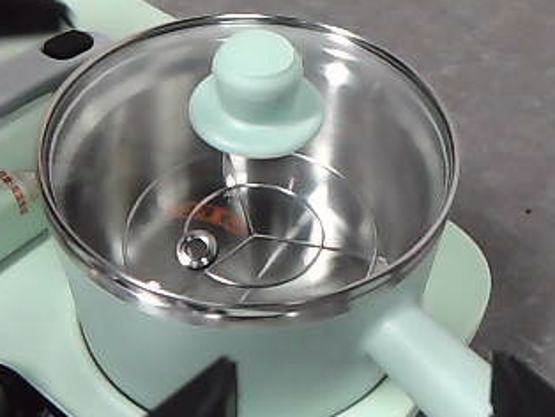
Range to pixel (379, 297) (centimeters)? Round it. 28
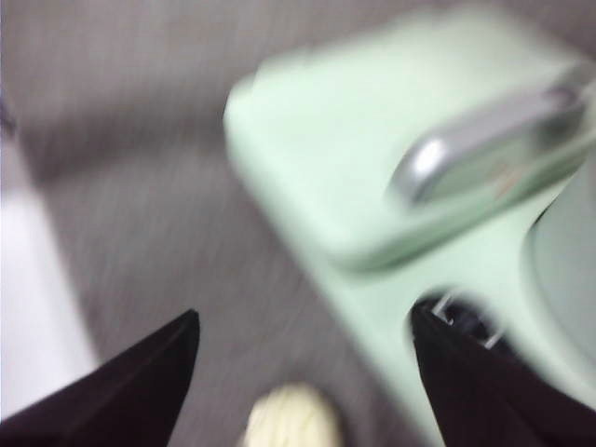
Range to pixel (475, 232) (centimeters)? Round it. 26
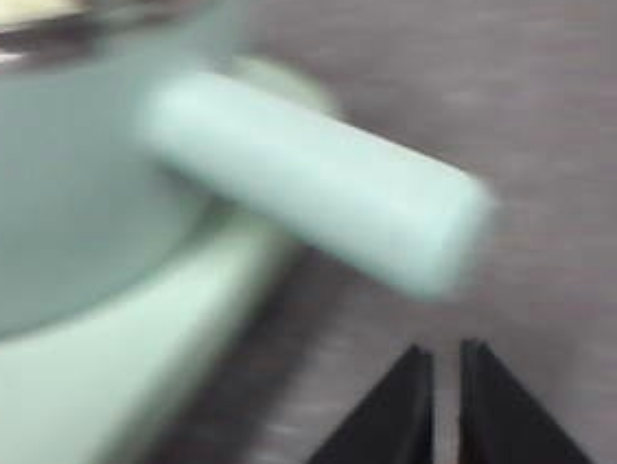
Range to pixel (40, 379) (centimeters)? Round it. 26
